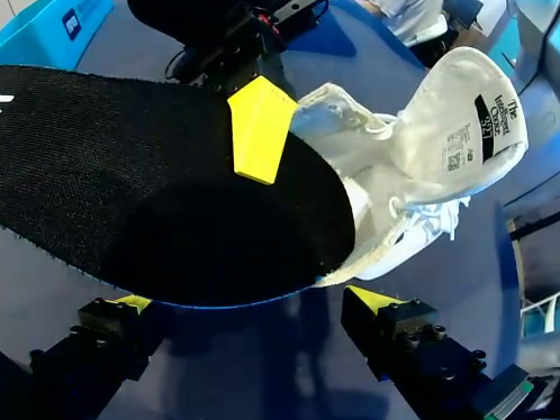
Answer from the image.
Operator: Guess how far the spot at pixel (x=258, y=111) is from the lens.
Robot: 8.3 centimeters.
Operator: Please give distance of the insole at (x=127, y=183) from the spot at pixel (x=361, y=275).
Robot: 17.9 centimeters.
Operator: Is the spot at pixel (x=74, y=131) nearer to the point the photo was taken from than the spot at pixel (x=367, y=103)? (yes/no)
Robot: Yes.
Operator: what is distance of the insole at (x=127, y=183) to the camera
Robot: 5.5 centimeters.
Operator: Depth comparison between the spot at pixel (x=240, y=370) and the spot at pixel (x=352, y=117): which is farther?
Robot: The spot at pixel (x=240, y=370).
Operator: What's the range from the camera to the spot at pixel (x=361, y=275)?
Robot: 18.3 centimeters.
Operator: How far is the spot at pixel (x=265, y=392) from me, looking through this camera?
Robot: 15.1 centimeters.
